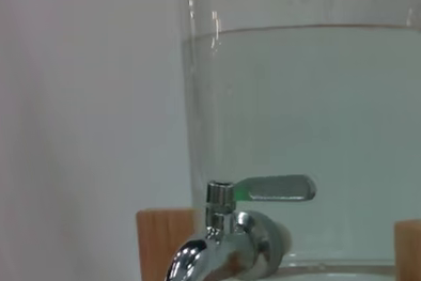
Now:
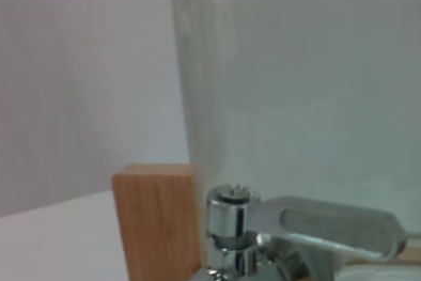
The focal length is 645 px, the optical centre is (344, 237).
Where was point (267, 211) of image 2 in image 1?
[241, 189]
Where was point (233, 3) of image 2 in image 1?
[223, 88]
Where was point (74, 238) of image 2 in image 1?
out of view
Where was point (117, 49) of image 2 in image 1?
[123, 176]
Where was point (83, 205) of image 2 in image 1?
out of view
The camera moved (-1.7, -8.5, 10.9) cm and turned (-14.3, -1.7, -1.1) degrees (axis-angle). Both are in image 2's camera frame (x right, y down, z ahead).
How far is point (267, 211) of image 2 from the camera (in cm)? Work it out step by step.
Same point in image 1: (241, 189)
Lens distortion: small
With the camera's turn undone = (241, 189) rotated by (14.3, 1.7, 1.1) degrees = (258, 19)
Parallax in y = 19 − 211 = -192 px
Pixels from centre = 19 − 237 = -218 px
Depth = (focal length × move down − pixels from centre × move ahead) / parallax = (645 × (-8.5) − (-218) × 10.9) / (-192) = (-5482.5 − (-2376.2)) / (-192) = -3106.3 / (-192) = 16.2 cm
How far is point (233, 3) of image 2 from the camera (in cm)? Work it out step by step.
Same point in image 1: (223, 88)
Lens distortion: small
With the camera's turn undone = (223, 88) rotated by (14.3, 1.7, 1.1) degrees = (237, -97)
Parallax in y = -97 − 3 = -100 px
Pixels from centre = -97 − 237 = -334 px
Depth = (focal length × move down − pixels from centre × move ahead) / parallax = (645 × (-8.5) − (-334) × 10.9) / (-100) = (-5482.5 − (-3640.6)) / (-100) = -1841.9 / (-100) = 18.4 cm
